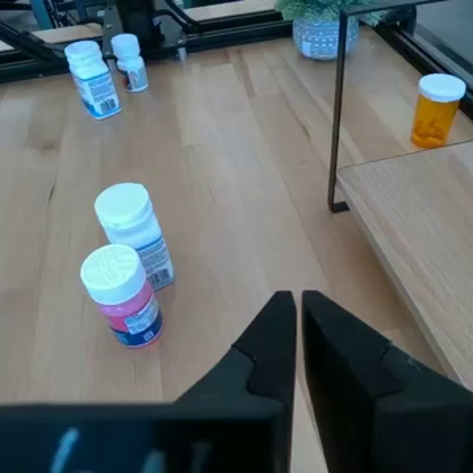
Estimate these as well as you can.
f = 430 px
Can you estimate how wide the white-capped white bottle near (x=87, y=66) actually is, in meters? 0.041 m
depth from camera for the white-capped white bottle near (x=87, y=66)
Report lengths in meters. 0.500 m
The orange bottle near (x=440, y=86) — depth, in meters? 0.423 m
